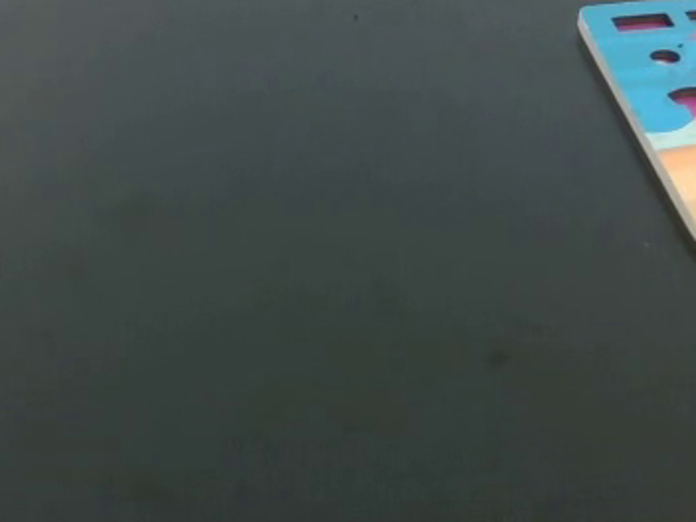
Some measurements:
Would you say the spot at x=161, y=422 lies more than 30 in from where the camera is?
No
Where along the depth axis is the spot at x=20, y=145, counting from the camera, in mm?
Approximately 504 mm.
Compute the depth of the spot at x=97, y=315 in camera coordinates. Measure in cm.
Looks like 42 cm.
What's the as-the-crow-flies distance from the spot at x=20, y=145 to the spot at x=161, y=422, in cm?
Straight line: 18 cm.
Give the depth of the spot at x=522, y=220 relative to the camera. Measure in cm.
Somewhere near 46 cm.
